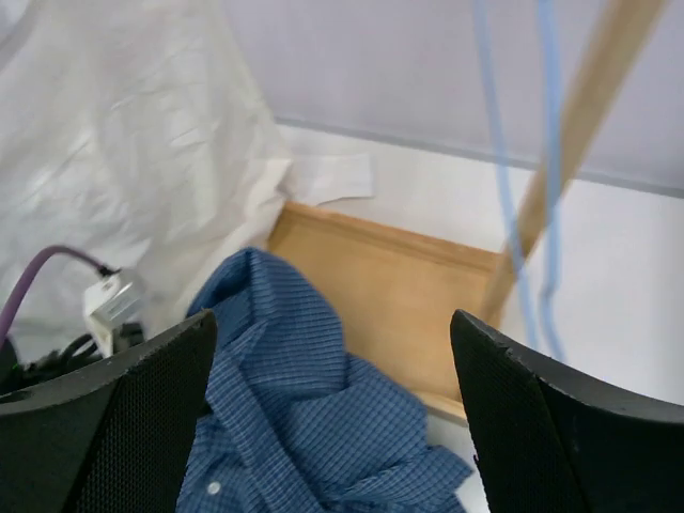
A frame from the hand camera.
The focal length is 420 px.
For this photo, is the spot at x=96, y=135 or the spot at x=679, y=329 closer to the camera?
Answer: the spot at x=96, y=135
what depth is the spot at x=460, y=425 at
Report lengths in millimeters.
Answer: about 536 millimetres
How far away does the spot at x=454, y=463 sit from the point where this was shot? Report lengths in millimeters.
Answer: about 454 millimetres
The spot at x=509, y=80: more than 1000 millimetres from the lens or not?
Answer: no
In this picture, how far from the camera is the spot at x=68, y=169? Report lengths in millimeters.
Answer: about 409 millimetres
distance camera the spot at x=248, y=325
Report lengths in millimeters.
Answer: about 465 millimetres
